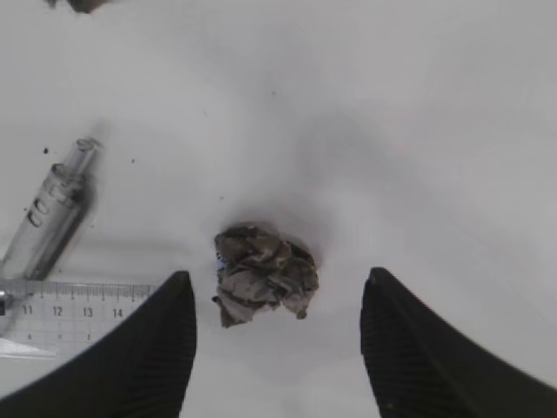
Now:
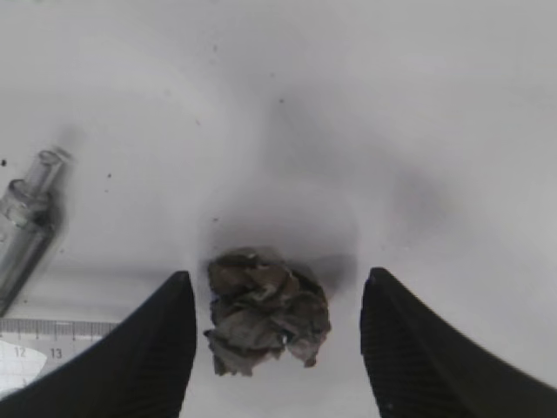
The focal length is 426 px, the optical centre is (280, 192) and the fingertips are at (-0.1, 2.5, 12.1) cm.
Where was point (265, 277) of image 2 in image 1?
[262, 243]
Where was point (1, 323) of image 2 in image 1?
[42, 286]
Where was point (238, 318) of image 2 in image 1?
[241, 276]
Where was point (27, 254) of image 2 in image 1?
[64, 227]
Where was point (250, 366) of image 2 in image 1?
[250, 314]
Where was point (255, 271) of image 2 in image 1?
[254, 239]
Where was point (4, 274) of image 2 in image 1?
[44, 245]
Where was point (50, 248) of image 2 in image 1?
[82, 224]
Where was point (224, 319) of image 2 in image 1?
[229, 276]
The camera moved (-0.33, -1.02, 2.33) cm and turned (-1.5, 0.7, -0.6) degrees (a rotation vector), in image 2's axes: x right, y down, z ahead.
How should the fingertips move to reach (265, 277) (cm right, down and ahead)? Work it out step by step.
In image 1: (262, 243)
Lens distortion: small
Without the rotation = (262, 243) rotated by (1.5, -0.7, 0.6) degrees = (256, 232)
Parallax in y = 232 - 277 = -45 px
Pixels from centre = 232 - 192 = 40 px
Depth = (focal length * move down - pixels from centre * move ahead) / parallax = (426 * (-1.02) - 40 * 2.33) / (-45) = (-434.52 - 93.2) / (-45) = -527.72 / (-45) = 11.7 cm
Right of the camera = (x - centre x) * depth / focal length = (265 - 280) * 11.7 / 426 = -0.4 cm
Down from the camera = (y - centre y) * depth / focal length = (277 - 192) * 11.7 / 426 = 2.3 cm
From the fingertips = (right, down, depth) - fingertips = (-0.4, 2.3, 11.7) - (-0.1, 2.5, 12.1) = (-0.3, -0.2, -0.4) cm
Would closing now pinch that exact spot? yes
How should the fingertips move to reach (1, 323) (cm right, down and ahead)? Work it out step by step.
In image 1: (42, 286)
Lens distortion: small
Without the rotation = (42, 286) rotated by (1.5, -0.7, 0.6) degrees = (36, 272)
Parallax in y = 272 - 323 = -51 px
Pixels from centre = 272 - 192 = 80 px
Depth = (focal length * move down - pixels from centre * move ahead) / parallax = (426 * (-1.02) - 80 * 2.33) / (-51) = (-434.52 - 186.4) / (-51) = -620.92 / (-51) = 12.2 cm
Right of the camera = (x - centre x) * depth / focal length = (1 - 280) * 12.2 / 426 = -8.0 cm
Down from the camera = (y - centre y) * depth / focal length = (323 - 192) * 12.2 / 426 = 3.8 cm
From the fingertips = (right, down, depth) - fingertips = (-8.0, 3.8, 12.2) - (-0.1, 2.5, 12.1) = (-7.9, 1.3, 0.1) cm
Would closing now pinch that exact spot? no
